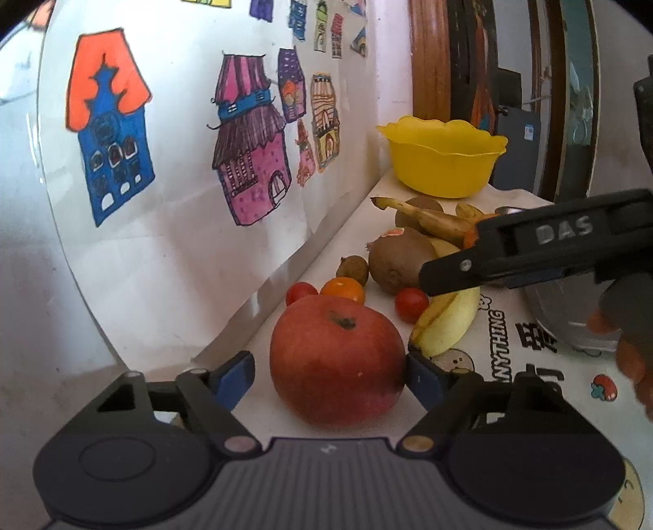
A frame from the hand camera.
Query: How far is pixel (x=502, y=181) from pixel (x=103, y=294), in centimetres? Tell me briefly.
Result: Close to 200 cm.
Query: What distance is pixel (x=166, y=98) from the camera at, in centimetres? Answer in a sentence.
Result: That's 10 cm.
Query: 20 cm — is pixel (x=103, y=294) closer than that to the camera? True or false?
Result: true
Query: How much farther from the camera is pixel (x=502, y=181) than pixel (x=482, y=60), in centimetres? Tell me briefly.
Result: 82 cm farther.
